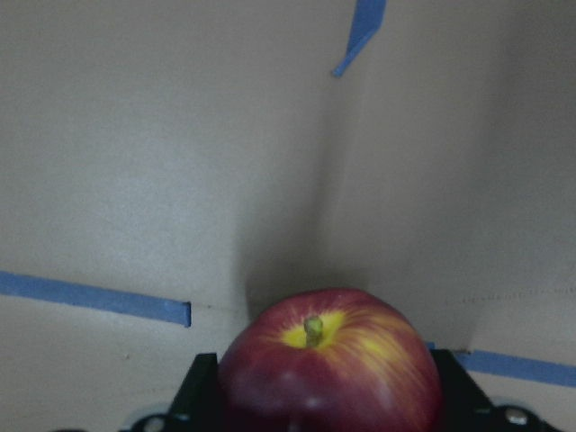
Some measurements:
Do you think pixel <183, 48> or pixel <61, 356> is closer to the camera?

In the comparison between pixel <183, 48> and pixel <61, 356>, the closer to the camera is pixel <183, 48>.

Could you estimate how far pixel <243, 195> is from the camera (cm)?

Measured from the camera, pixel <243, 195> is 15.7 cm away.

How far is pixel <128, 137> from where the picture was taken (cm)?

Looking through the camera, pixel <128, 137> is about 15.3 cm away.

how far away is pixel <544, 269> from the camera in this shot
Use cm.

Pixel <544, 269> is at a depth of 16.0 cm.

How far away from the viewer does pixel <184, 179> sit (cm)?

The z-distance from the camera to pixel <184, 179> is 15.6 cm.

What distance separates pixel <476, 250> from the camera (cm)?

In camera coordinates, pixel <476, 250> has a depth of 15.9 cm.

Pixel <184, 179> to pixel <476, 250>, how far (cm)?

The estimated distance from pixel <476, 250> to pixel <184, 179> is 11.3 cm.

